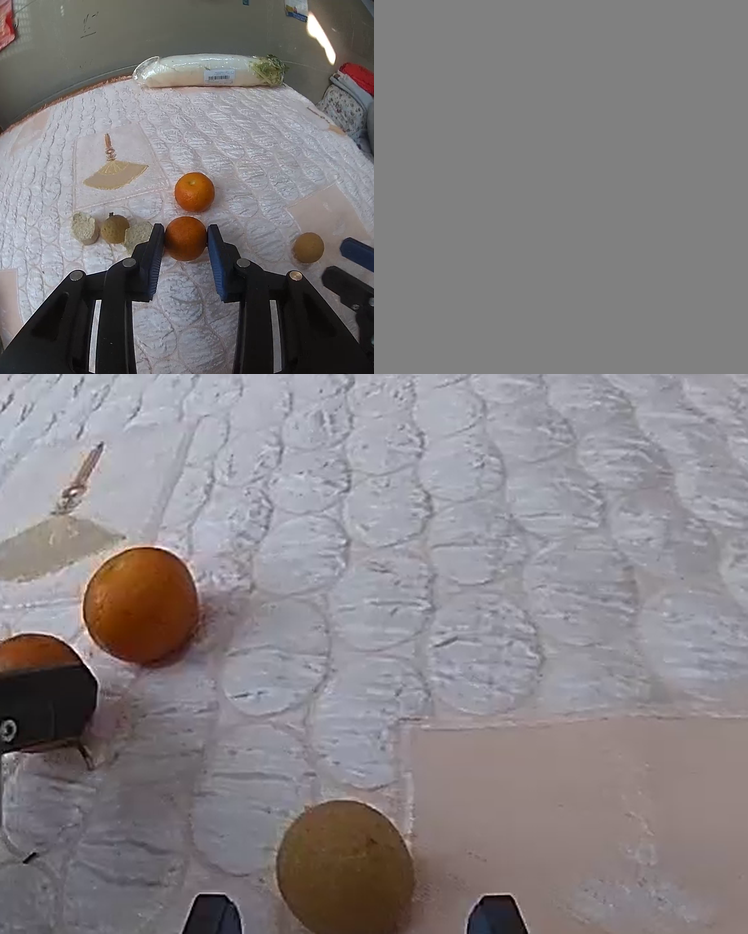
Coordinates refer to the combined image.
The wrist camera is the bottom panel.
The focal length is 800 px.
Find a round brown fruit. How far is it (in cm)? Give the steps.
Pixel: (344, 872)
Endpoints: (293, 819), (403, 929)
Size in the image = √((403 - 293)² + (929 - 819)²) = 156 px
Actual size ≈ 3.0 cm
Distance = focal length × actual size / size in the image = 800 × 3.0 / 156 = 15.4 cm
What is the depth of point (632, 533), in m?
0.222
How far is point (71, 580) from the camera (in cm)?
27.5
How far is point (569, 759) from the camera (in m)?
0.175
